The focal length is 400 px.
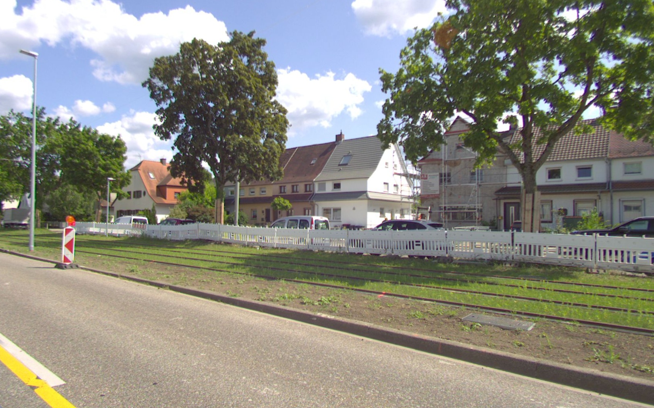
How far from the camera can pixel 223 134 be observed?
23.5 m

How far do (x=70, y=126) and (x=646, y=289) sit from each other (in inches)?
2129

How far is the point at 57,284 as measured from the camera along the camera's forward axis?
862 cm

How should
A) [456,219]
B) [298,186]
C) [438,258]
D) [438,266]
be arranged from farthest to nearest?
[298,186]
[456,219]
[438,258]
[438,266]

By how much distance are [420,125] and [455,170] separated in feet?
63.1

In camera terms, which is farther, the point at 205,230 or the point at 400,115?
the point at 205,230

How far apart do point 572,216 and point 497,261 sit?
16.2 m

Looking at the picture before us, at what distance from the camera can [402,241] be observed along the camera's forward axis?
15.8 meters

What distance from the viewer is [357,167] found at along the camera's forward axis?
134 feet

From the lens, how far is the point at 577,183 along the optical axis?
28.2 metres

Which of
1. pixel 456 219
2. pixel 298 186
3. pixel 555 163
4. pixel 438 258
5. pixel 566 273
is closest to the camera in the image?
pixel 566 273

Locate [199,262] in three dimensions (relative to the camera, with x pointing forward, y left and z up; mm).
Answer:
(13835, 4455, -1986)

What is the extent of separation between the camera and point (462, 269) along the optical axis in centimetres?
1271

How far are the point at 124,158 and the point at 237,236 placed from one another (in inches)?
813

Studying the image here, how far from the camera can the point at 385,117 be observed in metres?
17.1

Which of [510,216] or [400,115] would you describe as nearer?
[400,115]

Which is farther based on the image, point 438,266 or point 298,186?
point 298,186

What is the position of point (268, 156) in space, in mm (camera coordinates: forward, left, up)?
(21439, 3167, 2482)

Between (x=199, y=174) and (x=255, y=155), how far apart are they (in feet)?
26.8

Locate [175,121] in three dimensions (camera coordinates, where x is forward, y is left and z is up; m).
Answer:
(23.44, 9.06, 4.80)

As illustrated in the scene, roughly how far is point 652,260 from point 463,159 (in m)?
21.8

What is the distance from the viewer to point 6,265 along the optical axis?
1202 centimetres

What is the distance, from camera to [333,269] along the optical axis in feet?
40.4
